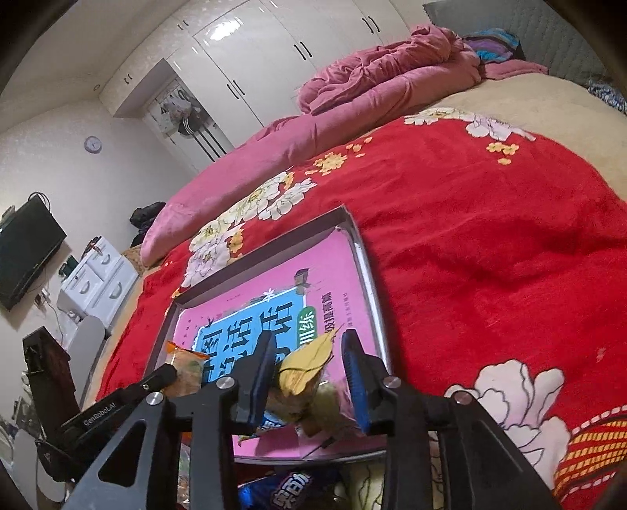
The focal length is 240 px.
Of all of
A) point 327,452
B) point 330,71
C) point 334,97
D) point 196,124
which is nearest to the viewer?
point 327,452

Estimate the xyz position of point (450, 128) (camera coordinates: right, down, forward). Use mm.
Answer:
(212, -222, 271)

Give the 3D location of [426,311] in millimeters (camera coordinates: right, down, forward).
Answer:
(80, 25, 152)

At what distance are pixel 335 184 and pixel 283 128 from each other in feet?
1.468

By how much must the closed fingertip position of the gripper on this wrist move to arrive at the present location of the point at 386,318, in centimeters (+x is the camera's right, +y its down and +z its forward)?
(5.4, -0.5, 3.7)

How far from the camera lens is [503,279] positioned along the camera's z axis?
132mm

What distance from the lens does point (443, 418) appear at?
62 mm

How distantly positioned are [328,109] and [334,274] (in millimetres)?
532

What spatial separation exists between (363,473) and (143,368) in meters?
0.365

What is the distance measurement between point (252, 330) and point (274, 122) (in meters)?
0.867

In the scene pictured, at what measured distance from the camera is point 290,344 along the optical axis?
0.198 metres

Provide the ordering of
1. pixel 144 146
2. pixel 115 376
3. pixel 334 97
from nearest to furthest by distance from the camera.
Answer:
pixel 115 376 → pixel 334 97 → pixel 144 146

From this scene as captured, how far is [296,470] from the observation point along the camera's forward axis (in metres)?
0.103

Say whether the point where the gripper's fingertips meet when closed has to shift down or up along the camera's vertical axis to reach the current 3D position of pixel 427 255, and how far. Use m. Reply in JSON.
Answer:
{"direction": "up", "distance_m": 0.052}

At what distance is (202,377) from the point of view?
225mm

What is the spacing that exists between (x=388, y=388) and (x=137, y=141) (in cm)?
344.6

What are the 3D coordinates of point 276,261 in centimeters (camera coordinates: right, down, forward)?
(-4.1, -1.6, 28.7)

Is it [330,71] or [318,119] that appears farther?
[330,71]

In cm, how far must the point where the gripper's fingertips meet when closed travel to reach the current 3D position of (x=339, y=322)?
6.0

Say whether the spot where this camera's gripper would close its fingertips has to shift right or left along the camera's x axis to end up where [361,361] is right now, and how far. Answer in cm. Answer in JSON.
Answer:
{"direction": "right", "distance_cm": 1.9}

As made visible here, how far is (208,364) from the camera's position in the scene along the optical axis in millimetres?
238

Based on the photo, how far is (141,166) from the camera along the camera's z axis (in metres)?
2.095

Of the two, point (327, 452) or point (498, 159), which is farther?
point (498, 159)

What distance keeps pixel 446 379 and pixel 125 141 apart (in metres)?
3.331

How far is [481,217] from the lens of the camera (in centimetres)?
15.6

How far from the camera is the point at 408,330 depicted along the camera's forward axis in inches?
5.94

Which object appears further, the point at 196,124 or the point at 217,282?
the point at 196,124
